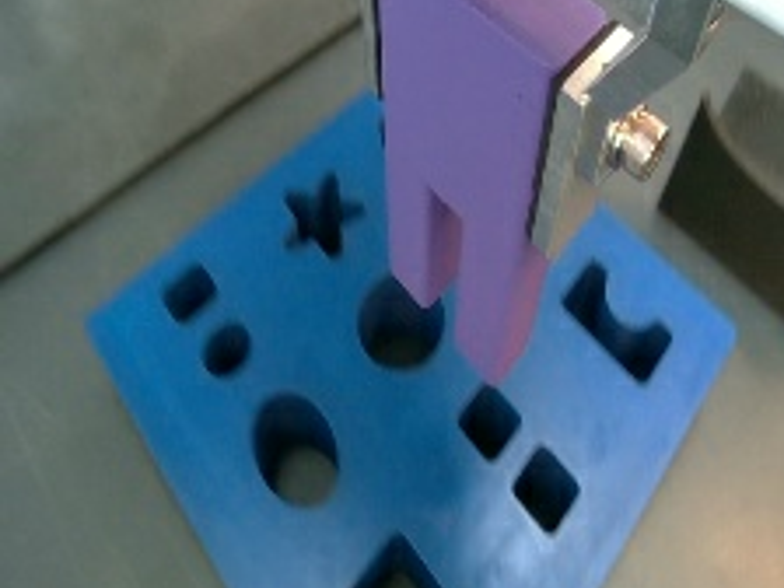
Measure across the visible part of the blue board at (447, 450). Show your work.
Physical span ≈ 24.3 cm
Opposite edges: (138, 280), (620, 545)
Apparent span = √((620 - 138)² + (545 - 280)²) = 550 px
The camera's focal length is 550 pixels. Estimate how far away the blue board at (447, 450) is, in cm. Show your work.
Depth = focal length · physical span / apparent span = 550 · 24.3 / 550 = 24.3 cm
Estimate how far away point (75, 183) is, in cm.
34.3
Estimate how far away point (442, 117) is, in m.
0.144
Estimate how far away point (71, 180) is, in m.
0.342
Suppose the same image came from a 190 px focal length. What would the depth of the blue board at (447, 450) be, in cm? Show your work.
Depth = focal length · physical span / apparent span = 190 · 24.3 / 550 = 8.4 cm
